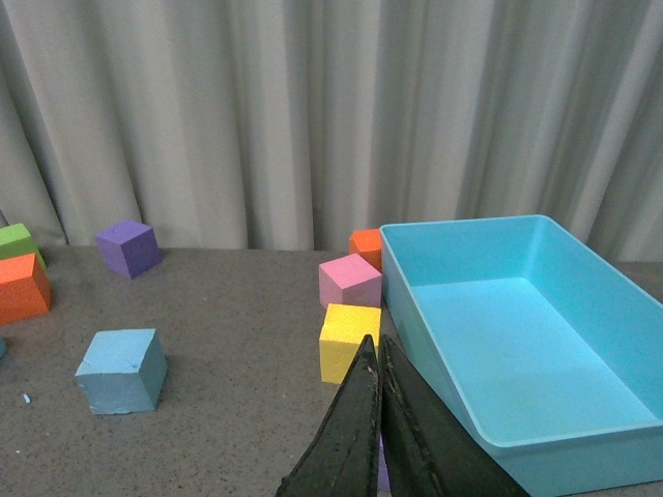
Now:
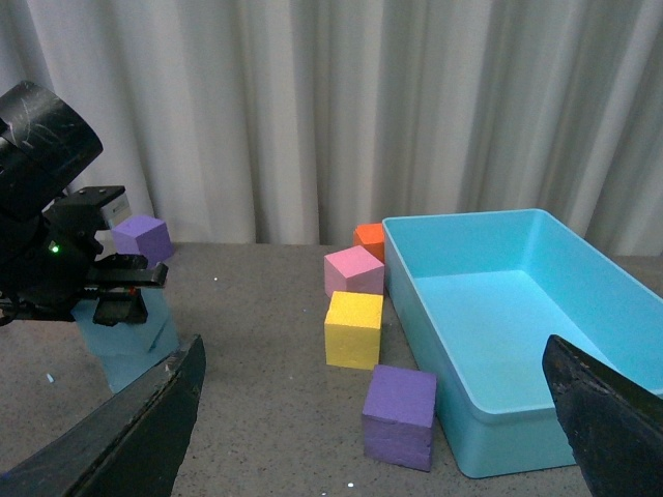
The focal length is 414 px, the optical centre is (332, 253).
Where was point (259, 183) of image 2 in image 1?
[251, 187]
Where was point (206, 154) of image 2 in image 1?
[195, 157]
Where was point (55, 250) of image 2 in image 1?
moved
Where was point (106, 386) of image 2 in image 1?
[86, 407]
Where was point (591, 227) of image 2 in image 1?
[592, 233]
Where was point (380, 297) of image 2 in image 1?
[378, 310]
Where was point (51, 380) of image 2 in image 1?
[27, 400]
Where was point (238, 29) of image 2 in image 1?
[228, 26]
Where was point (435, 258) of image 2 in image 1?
[434, 266]
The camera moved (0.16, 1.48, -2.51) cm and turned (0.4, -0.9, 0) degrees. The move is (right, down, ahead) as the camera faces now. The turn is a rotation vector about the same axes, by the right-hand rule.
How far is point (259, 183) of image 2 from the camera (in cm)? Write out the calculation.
Match in image 1: (251, 187)
Lens distortion: small
Corrected for the turn = (251, 187) rotated by (-0.4, 0.9, 0) degrees = (258, 190)
Shift in y = 190 − 183 = 7 px, too small to triangulate
Depth ≈ 70.6 cm
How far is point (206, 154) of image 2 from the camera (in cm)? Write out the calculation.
Match in image 1: (195, 157)
Lens distortion: small
Corrected for the turn = (195, 157) rotated by (-0.4, 0.9, 0) degrees = (202, 161)
Shift in y = 161 − 154 = 7 px, too small to triangulate
Depth ≈ 64.0 cm
